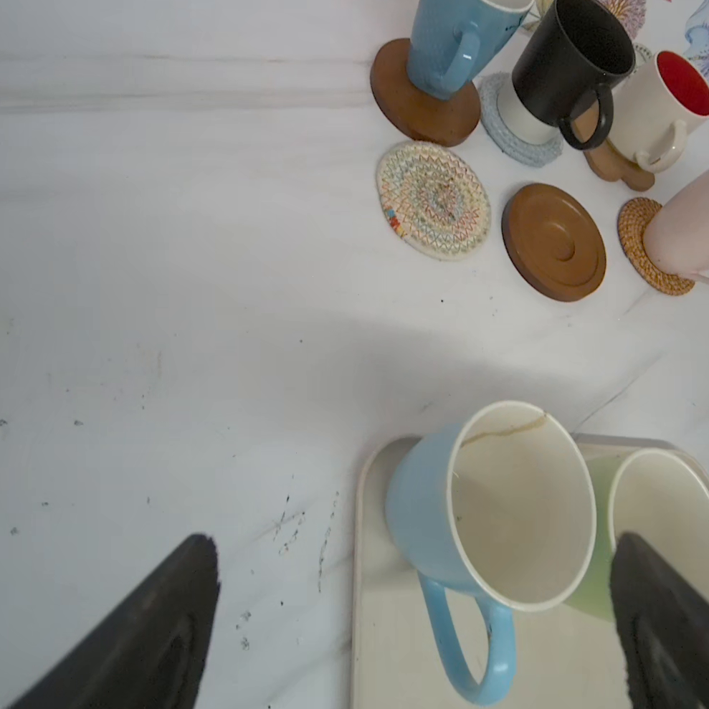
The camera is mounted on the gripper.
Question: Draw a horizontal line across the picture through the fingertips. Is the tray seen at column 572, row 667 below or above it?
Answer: Below

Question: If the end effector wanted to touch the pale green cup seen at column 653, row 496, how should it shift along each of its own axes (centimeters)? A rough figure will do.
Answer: 14 cm to the right, 14 cm down, 14 cm forward

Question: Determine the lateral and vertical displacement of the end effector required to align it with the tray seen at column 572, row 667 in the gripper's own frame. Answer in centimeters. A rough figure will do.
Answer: 10 cm to the right, 25 cm down

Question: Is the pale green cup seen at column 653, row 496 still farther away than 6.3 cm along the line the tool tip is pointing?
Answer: Yes

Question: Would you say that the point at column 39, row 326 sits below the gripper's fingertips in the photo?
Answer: No

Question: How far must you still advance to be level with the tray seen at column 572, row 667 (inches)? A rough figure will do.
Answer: 4 in

